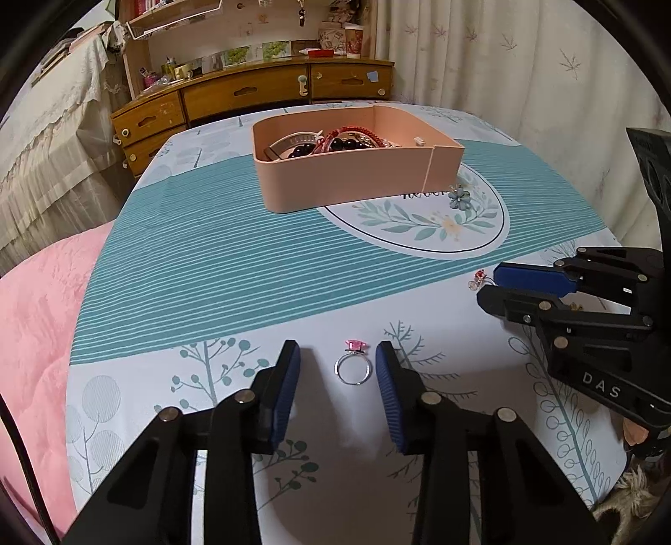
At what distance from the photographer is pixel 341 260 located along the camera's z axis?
6.58 inches

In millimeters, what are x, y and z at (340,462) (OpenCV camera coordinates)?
(3, 81, 97)

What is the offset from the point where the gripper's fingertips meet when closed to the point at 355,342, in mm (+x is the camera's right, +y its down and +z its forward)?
(12, -4, 2)

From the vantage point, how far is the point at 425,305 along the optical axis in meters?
0.146

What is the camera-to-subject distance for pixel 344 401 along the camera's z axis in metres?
0.114

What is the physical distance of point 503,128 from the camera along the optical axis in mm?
460

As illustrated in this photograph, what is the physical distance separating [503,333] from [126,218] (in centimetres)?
35.6

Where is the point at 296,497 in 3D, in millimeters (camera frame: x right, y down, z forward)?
(-17, 96, 86)

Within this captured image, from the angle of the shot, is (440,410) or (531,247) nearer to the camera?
(440,410)

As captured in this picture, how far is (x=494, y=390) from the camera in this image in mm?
113

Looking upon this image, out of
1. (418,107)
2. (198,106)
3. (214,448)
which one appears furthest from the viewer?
(198,106)

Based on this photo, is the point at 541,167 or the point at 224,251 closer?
the point at 224,251

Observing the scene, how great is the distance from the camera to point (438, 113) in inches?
16.05

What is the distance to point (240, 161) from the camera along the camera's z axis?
259 mm

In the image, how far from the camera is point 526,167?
0.290 m

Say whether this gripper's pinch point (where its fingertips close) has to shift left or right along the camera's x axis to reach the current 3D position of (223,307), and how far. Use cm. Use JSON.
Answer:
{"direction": "left", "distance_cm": 6.6}

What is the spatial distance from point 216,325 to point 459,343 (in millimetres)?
140

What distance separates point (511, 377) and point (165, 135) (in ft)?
3.947

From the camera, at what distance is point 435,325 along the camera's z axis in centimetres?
13.8

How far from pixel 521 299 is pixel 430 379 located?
0.218 feet

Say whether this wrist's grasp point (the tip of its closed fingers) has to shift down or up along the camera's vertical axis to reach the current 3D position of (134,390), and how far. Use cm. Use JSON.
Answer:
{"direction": "down", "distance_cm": 2.8}

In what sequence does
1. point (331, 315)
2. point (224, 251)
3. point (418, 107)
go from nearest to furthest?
point (331, 315) → point (224, 251) → point (418, 107)

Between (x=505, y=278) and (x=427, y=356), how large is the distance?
0.080 meters

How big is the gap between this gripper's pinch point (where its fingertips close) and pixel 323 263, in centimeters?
5.9

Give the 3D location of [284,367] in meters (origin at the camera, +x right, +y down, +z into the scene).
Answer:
(-0.019, 0.032, 0.097)

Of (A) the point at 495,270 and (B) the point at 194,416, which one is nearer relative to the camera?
(B) the point at 194,416

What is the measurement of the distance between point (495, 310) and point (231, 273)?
6.66 inches
